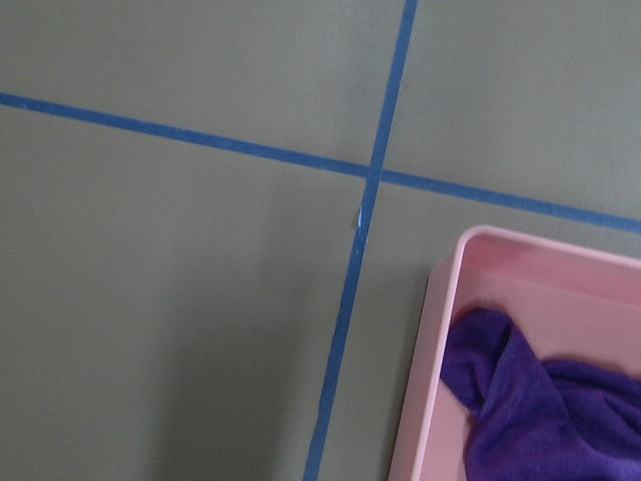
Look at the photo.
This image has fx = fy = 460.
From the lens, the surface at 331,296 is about 0.350 m away.
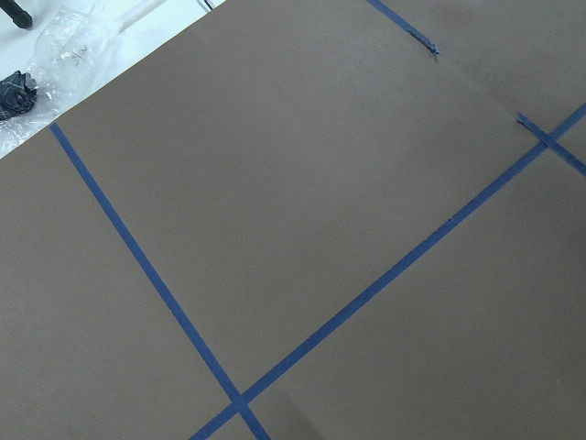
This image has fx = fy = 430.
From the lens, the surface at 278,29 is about 0.527 m away.
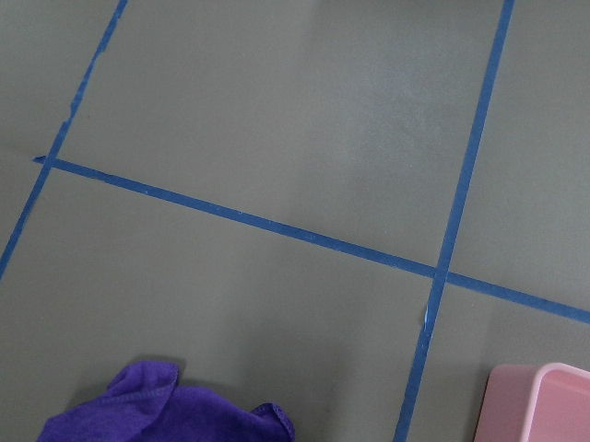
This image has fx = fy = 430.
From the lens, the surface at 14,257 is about 0.418 m away.
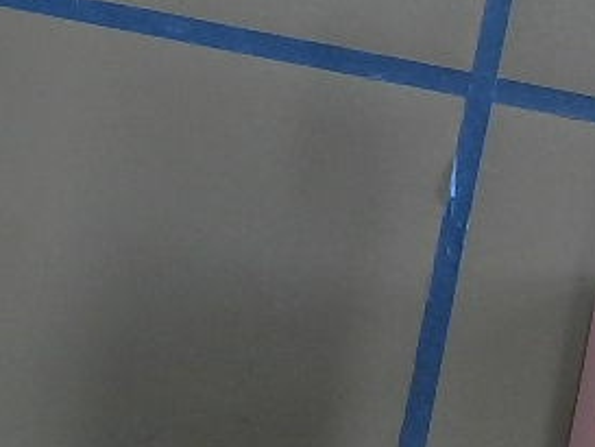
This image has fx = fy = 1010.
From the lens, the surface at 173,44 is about 0.395 m away.
